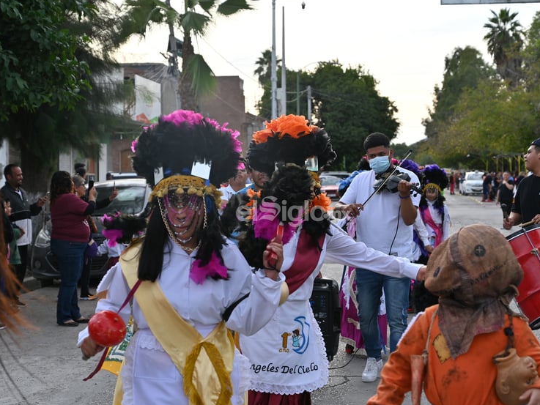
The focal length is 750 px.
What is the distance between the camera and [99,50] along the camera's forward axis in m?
15.1

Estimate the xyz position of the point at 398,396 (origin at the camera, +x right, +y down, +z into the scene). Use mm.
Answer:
(525, 794, 3061)

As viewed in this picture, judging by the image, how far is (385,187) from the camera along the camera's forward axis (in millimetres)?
6619

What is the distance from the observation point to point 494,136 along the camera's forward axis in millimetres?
44354

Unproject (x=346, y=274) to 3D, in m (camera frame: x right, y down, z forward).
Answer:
(0.83, 0.77, 8.05)

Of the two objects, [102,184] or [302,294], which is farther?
[102,184]

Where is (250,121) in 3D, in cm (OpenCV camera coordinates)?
(-177, -758, 6991)

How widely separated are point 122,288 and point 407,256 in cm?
367

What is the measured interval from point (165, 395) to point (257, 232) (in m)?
1.27

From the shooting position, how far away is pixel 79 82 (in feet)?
37.8

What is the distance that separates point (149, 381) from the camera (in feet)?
11.2

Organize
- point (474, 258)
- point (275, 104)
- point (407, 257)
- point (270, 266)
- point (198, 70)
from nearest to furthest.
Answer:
point (474, 258), point (270, 266), point (407, 257), point (198, 70), point (275, 104)

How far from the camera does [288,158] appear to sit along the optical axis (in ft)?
16.6

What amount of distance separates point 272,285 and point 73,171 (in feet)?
65.8

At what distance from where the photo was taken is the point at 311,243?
15.6 feet

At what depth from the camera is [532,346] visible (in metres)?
2.91

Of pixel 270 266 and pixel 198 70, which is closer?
pixel 270 266

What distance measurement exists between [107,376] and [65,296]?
8.49ft

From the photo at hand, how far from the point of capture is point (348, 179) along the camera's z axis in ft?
26.6

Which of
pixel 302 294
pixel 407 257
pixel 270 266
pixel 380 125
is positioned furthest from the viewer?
pixel 380 125

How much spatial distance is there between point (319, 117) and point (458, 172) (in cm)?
1808

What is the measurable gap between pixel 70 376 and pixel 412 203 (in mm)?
3538

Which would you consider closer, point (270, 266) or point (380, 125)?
point (270, 266)
